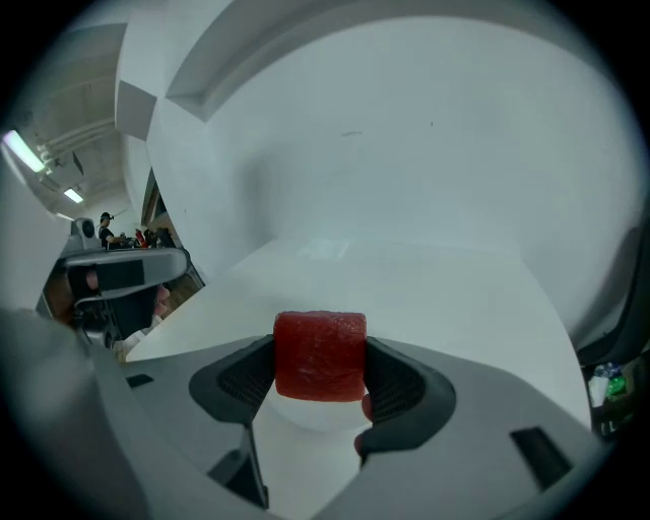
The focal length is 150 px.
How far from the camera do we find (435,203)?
0.281 m

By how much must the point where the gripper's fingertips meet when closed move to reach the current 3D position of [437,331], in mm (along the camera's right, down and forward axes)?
(162, 45, 67)

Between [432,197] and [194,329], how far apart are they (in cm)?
56.7

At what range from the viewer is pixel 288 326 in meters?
0.090

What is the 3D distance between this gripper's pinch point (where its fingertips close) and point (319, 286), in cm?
19.0

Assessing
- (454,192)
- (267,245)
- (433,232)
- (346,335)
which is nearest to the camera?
(346,335)

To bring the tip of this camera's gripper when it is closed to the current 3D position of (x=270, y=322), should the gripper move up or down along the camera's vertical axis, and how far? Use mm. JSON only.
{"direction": "down", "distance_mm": 52}

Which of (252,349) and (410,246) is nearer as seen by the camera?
(252,349)

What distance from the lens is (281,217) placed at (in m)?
0.500

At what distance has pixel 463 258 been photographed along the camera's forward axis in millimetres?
276

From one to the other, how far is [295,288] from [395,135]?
1.237ft

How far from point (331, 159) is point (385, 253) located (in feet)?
0.846

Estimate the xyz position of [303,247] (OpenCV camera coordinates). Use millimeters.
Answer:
(-64, -40, 445)

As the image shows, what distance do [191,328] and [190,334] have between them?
17 mm

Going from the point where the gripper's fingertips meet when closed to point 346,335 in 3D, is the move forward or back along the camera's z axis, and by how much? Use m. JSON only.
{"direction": "back", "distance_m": 0.020}

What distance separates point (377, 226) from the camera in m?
0.374

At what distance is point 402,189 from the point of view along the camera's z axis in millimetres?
299

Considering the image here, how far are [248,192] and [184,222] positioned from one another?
12.89 inches

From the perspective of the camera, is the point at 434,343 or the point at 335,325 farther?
the point at 434,343

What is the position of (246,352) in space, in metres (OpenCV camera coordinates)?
(-0.039, 0.046, 0.065)

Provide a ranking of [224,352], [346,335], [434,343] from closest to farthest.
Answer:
[224,352] → [346,335] → [434,343]

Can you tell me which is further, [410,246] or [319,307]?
[410,246]

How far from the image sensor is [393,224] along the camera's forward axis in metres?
0.352

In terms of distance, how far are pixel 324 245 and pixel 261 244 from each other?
1.112 feet

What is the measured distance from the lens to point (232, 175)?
490 mm

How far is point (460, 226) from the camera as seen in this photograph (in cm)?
27.6

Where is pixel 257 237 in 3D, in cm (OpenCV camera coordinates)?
(-28.7, -10.1, 61.9)
